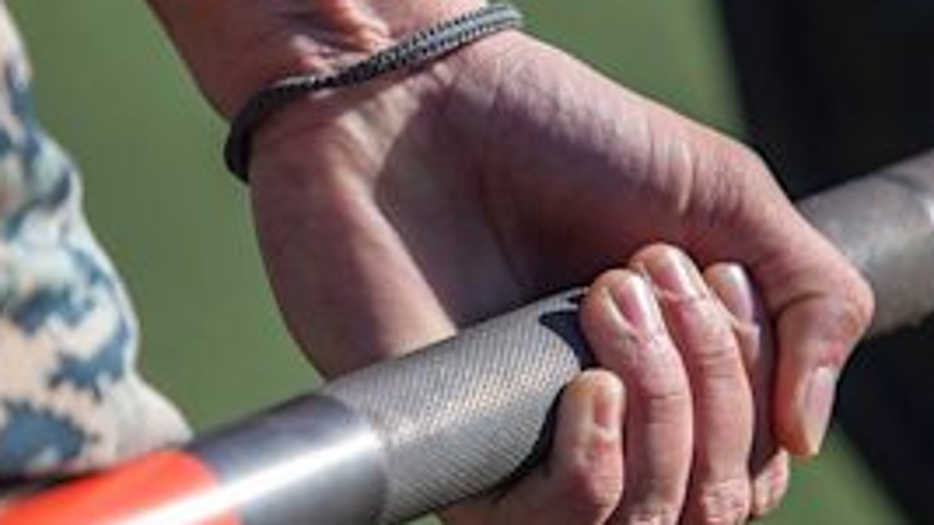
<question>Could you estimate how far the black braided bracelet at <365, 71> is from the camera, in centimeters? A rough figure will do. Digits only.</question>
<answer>108</answer>
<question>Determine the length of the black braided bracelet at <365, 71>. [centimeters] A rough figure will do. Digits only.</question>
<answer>7</answer>
